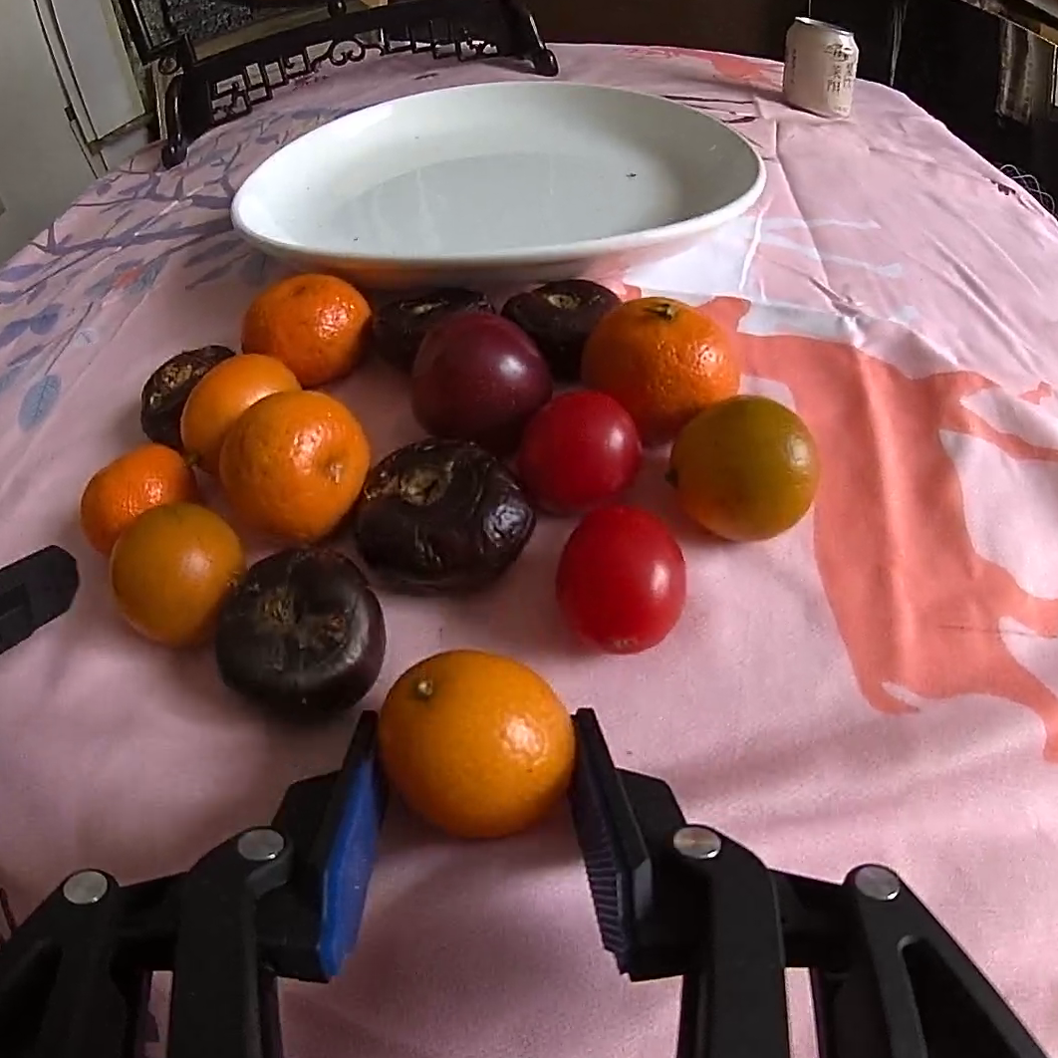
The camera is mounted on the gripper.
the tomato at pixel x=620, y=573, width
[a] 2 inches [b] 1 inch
[b] 1 inch
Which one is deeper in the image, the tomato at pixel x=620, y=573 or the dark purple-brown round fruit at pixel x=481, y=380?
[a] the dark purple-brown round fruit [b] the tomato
[a] the dark purple-brown round fruit
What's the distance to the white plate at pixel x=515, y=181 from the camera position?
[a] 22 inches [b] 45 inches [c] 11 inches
[c] 11 inches
